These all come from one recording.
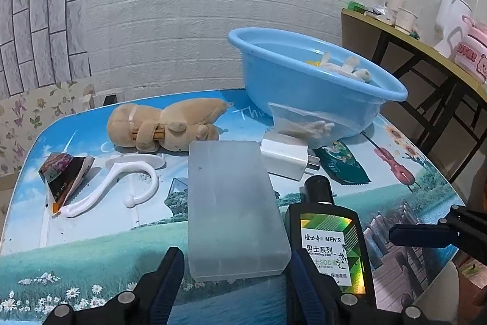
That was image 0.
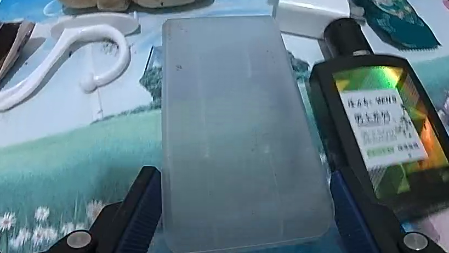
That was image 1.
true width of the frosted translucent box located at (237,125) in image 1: 5.8 centimeters.
